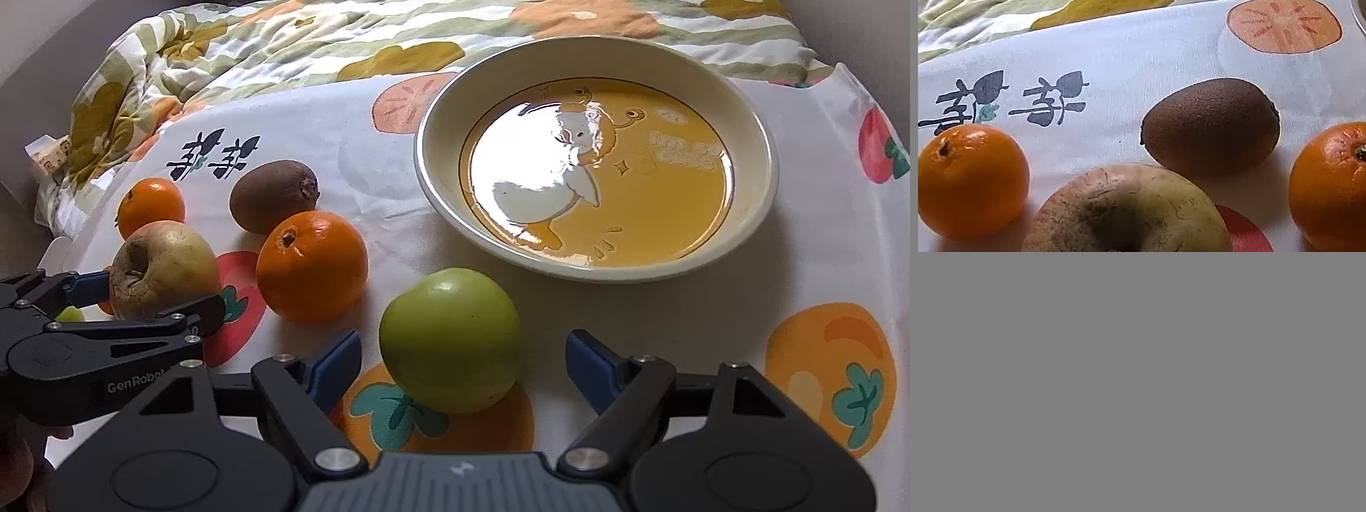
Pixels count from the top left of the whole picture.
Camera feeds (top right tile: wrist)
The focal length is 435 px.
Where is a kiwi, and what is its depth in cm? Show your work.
Pixel: (1211, 126)
Edge pixels: (1142, 145), (1279, 115)
Apparent size = sqrt((1279 - 1142)^2 + (145 - 115)^2) = 140 px
Real size ≈ 6.7 cm
Depth = focal length * real size / apparent size = 435 * 6.7 / 140 = 20.8 cm
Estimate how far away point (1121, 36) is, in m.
0.31
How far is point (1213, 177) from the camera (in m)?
0.21
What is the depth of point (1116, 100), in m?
0.27
